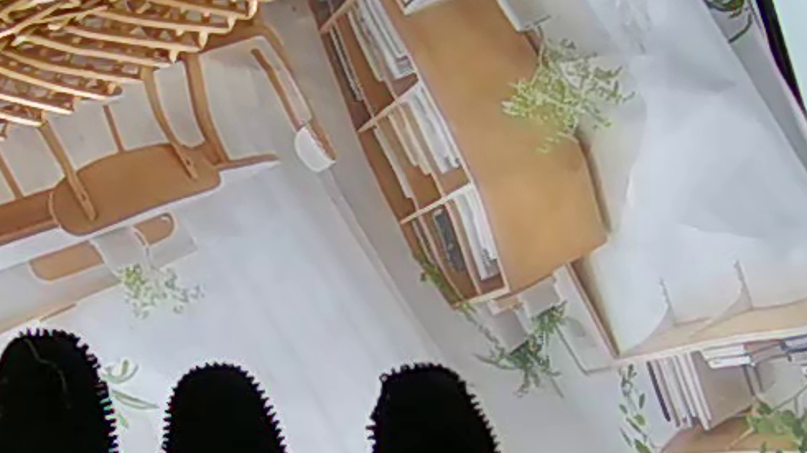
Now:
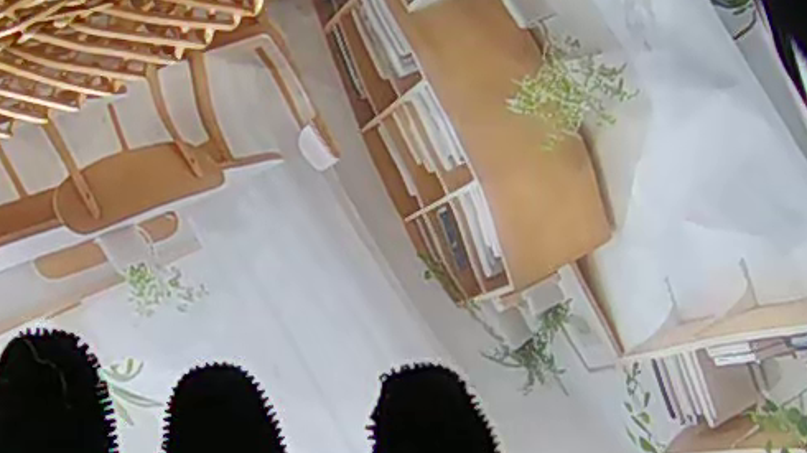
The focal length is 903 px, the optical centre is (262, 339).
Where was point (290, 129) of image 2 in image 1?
[286, 131]
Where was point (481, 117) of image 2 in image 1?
[477, 120]
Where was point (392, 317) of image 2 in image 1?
[388, 319]
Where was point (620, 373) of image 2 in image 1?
[614, 375]
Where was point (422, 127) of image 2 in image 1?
[418, 129]
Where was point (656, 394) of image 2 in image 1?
[651, 396]
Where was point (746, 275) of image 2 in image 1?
[741, 278]
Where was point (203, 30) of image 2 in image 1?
[197, 33]
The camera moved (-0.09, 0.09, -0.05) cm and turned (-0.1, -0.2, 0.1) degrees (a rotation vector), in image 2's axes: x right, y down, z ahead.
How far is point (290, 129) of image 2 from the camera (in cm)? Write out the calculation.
Match in image 1: (286, 131)
Lens distortion: small
Without the rotation = (286, 131) rotated by (0.1, 0.2, -0.1) degrees = (289, 129)
Shift in x = 289 - 290 = -1 px, too small to triangulate
Estimated depth ≈ 93.4 cm
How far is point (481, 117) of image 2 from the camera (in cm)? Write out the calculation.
Match in image 1: (477, 120)
Lens distortion: small
Without the rotation = (477, 120) rotated by (0.1, 0.2, -0.1) degrees = (480, 118)
Shift in x = 480 - 481 = -1 px, too small to triangulate
Estimated depth ≈ 104.5 cm
